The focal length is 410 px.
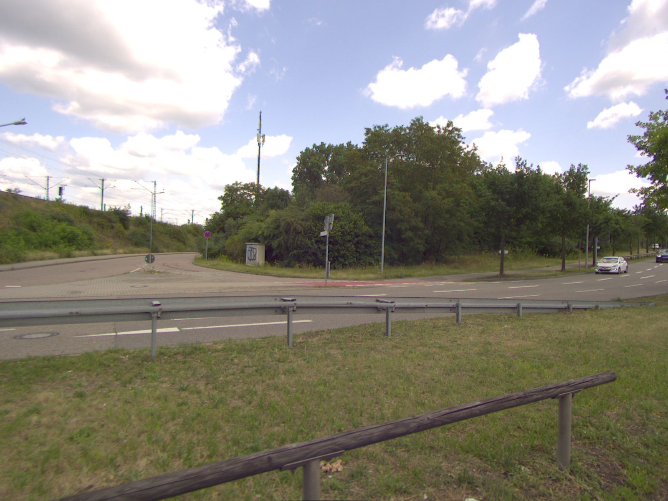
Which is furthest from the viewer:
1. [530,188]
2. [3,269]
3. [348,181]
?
[348,181]

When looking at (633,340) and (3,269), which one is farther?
(3,269)

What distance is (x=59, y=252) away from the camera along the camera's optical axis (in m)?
33.7

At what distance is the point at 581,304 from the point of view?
11.3m

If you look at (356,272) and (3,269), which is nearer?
(3,269)

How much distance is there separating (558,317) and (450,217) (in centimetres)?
2978

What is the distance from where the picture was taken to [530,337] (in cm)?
715

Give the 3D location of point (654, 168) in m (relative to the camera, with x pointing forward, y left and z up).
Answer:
(13.52, -10.41, 2.56)

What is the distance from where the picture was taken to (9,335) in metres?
7.52

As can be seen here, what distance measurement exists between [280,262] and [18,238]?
20.3 meters

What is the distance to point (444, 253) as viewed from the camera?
138 ft

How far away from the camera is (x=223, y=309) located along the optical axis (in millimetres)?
6467

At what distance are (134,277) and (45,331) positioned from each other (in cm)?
1406

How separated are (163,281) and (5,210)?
31753 millimetres

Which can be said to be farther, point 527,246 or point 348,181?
point 527,246

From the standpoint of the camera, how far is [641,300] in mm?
12289

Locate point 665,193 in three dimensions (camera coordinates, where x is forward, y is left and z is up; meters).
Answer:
(11.96, -9.53, 1.56)

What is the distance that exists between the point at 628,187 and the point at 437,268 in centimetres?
1809

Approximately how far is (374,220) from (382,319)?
29.4m

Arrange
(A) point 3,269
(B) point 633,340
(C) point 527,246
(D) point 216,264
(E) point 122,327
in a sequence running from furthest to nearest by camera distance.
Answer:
(C) point 527,246
(D) point 216,264
(A) point 3,269
(E) point 122,327
(B) point 633,340

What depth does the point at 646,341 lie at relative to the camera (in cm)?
674

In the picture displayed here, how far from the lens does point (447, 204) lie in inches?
1462

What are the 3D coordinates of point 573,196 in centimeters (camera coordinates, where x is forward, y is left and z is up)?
(3510, -2031, 439)
